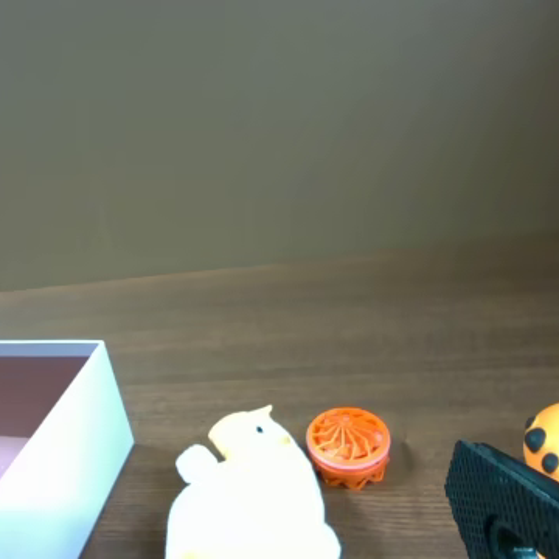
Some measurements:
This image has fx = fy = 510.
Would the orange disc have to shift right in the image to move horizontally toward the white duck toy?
no
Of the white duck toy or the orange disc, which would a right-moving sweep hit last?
the orange disc
